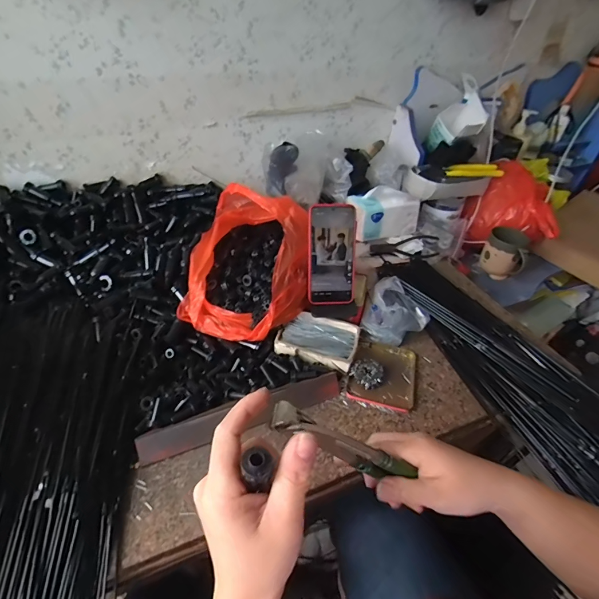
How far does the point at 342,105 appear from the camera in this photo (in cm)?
85.4

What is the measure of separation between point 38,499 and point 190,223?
52.3 cm

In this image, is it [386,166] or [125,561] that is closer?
[125,561]

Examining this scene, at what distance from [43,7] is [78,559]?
2.490 feet

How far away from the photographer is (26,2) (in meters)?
0.558

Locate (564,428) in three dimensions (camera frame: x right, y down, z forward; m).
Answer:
(0.358, 0.174, 0.501)

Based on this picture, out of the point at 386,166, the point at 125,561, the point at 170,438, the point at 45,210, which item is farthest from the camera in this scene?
the point at 386,166

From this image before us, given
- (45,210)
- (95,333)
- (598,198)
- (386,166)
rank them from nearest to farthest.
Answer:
1. (95,333)
2. (45,210)
3. (386,166)
4. (598,198)

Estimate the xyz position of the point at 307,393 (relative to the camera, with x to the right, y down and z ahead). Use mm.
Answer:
(12, 141, 557)

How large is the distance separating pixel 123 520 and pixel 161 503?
42 mm

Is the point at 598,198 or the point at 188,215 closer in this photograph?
the point at 188,215

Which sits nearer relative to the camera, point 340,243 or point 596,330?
point 340,243

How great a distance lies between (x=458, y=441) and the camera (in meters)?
0.545

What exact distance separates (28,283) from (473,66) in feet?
3.440

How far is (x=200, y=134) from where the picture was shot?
0.777 m

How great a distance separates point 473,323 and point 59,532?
0.645m

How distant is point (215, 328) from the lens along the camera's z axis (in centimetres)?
59.3

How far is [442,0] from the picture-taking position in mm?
780

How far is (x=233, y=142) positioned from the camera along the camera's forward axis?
816 millimetres

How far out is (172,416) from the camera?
1.644 feet

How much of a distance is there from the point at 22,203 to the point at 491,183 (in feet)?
3.313

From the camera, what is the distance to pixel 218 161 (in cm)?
82.6

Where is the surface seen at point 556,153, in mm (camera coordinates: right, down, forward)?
(767, -436, 1104)
